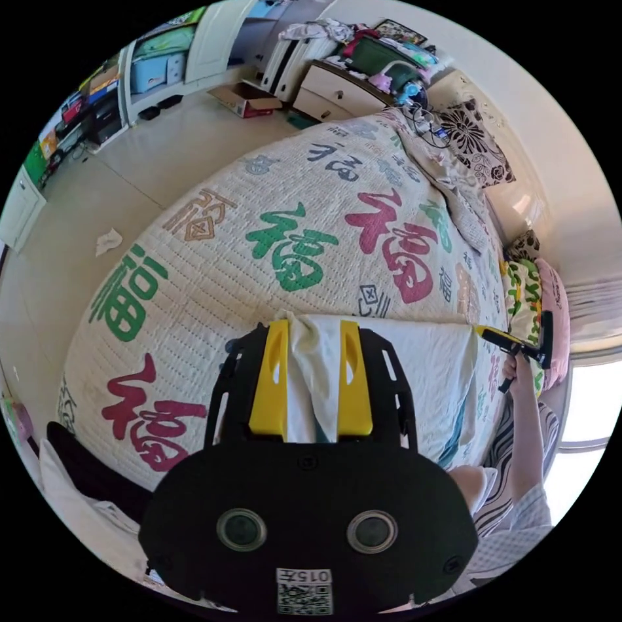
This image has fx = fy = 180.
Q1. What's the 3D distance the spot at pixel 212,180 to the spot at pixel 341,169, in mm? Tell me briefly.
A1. About 264 mm.

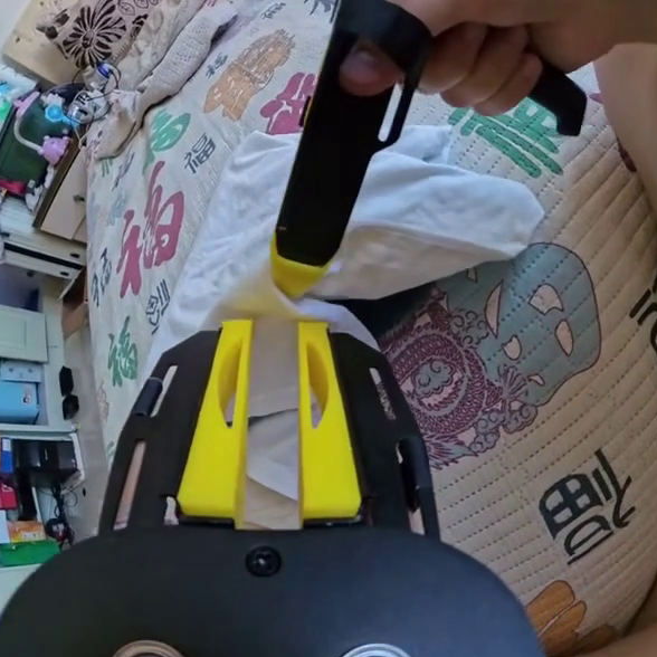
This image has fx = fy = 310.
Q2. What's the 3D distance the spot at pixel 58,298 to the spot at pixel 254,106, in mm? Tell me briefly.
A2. About 2782 mm.

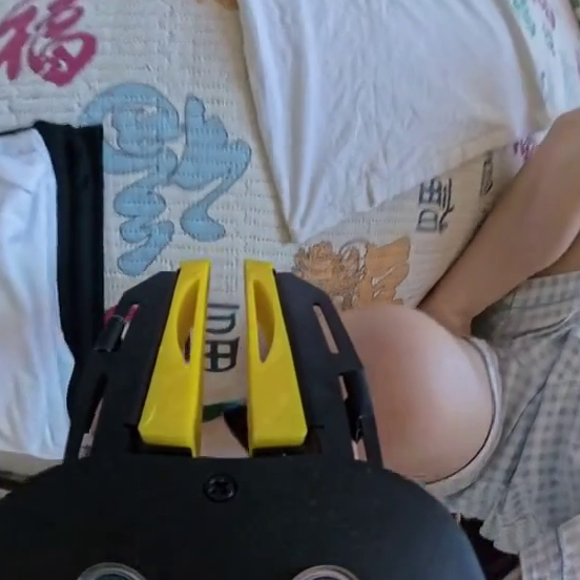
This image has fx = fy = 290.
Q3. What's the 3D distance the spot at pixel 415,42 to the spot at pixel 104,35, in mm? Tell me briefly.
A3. About 400 mm.

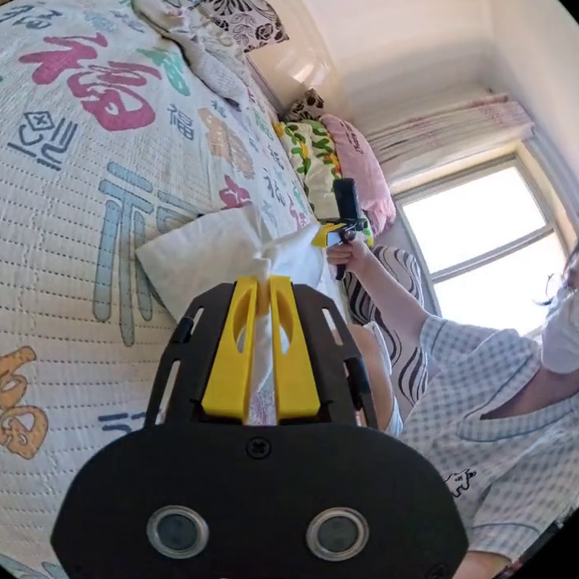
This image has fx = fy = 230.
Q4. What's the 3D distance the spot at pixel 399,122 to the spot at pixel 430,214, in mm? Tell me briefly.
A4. About 1031 mm.

